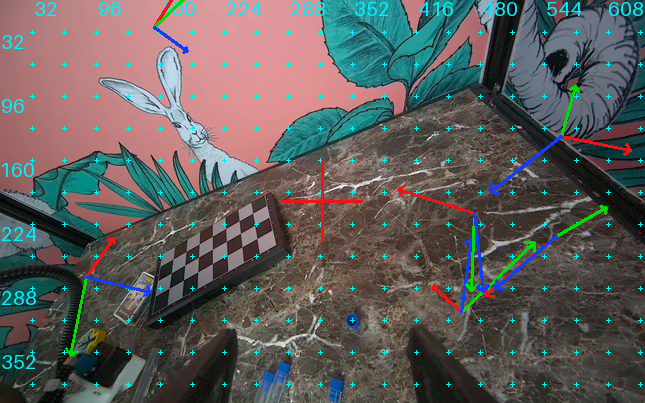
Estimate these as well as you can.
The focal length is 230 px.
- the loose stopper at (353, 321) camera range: 302 mm
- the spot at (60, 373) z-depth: 217 mm
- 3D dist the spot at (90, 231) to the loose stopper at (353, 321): 853 mm
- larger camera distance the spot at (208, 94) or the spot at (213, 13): The spot at (208, 94)
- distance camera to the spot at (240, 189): 568 mm
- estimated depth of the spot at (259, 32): 402 mm
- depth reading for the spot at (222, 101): 480 mm
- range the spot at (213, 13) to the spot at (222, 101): 141 mm
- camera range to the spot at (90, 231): 696 mm
